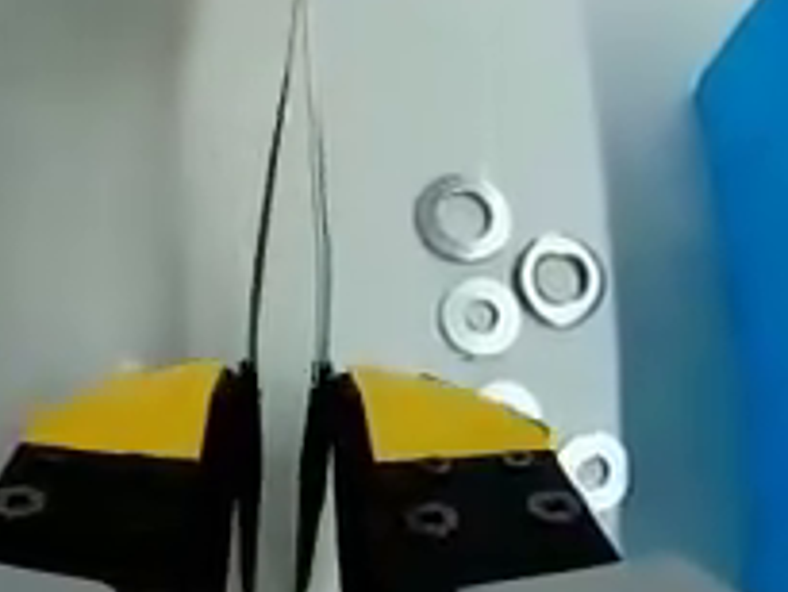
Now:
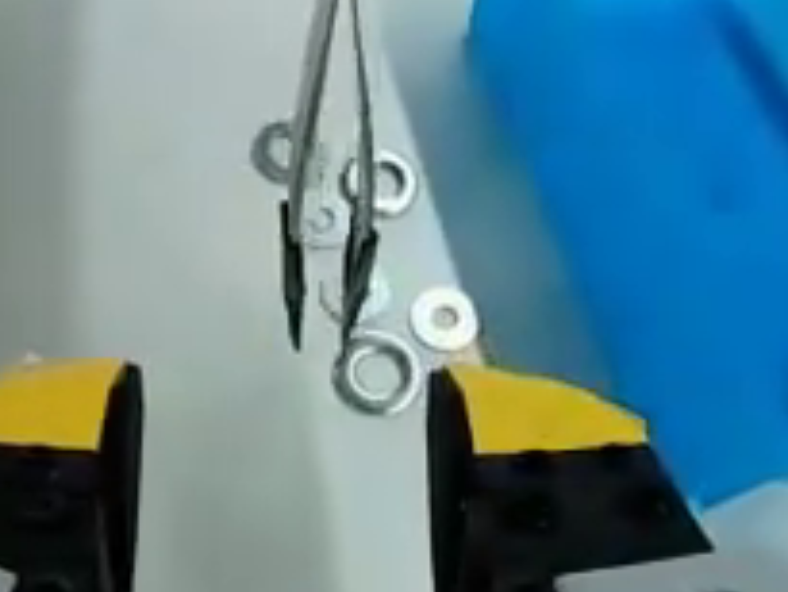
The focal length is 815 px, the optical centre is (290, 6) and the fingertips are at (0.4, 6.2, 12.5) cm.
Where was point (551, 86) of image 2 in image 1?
[783, 182]
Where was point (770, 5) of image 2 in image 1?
out of view
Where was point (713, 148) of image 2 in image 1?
out of view
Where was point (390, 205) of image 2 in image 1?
[560, 312]
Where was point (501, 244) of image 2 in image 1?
[680, 377]
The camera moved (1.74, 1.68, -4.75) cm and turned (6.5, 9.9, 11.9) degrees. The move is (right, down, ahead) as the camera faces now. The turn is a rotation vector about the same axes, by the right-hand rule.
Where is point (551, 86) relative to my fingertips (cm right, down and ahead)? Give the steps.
Match in image 1: (783, 182)
Lens distortion: too large to triangulate
Depth ≈ 18.9 cm
Right of the camera ≈ 6.3 cm
Down from the camera ≈ 1.9 cm
From the fingertips = (right, down, depth) - fingertips = (6.3, 1.9, 18.9) - (0.4, 6.2, 12.5) = (5.9, -4.3, 6.4) cm
Is that point where the fingertips would close? no
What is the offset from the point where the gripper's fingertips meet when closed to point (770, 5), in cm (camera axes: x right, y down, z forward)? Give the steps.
Match in image 1: out of view, so can't triangulate
Depth ≈ 24.2 cm
Right of the camera ≈ 16.3 cm
Down from the camera ≈ 0.0 cm
From the fingertips = (right, down, depth) - fingertips = (16.3, 0.0, 24.2) - (0.4, 6.2, 12.5) = (15.9, -6.2, 11.7) cm
Is that point where the fingertips would close? no
